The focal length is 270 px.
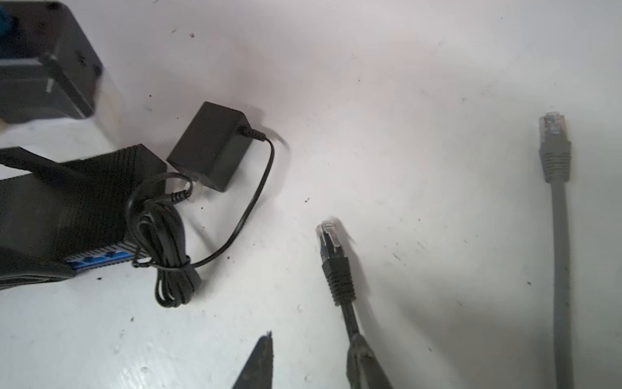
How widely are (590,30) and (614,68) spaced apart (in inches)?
1.48

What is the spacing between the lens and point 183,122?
223 mm

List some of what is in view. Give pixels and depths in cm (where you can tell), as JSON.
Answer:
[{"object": "white table", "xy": [428, 57], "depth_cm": 21.6}, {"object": "black Ethernet cable", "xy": [351, 319]}, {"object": "power adapter", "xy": [213, 148], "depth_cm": 17.6}, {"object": "grey Ethernet cable", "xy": [559, 248]}]

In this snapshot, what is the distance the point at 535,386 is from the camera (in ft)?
0.42

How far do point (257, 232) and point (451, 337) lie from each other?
4.71 inches

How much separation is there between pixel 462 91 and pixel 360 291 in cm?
15.3

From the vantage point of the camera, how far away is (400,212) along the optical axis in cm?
16.9

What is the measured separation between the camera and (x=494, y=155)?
0.18 metres

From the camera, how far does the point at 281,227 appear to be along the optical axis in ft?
0.58

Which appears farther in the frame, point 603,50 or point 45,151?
point 603,50

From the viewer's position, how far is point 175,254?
0.440ft

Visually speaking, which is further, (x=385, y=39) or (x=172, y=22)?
(x=172, y=22)

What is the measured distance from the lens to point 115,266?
180 mm

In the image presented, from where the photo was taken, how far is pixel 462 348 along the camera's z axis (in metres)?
0.14

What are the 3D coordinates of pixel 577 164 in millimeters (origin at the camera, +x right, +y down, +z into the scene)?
(162, -17, 166)

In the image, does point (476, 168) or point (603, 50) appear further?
point (603, 50)

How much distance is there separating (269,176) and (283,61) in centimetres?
10.6

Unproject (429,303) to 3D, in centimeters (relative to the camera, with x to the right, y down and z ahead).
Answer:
(6.3, 5.4, 14.7)
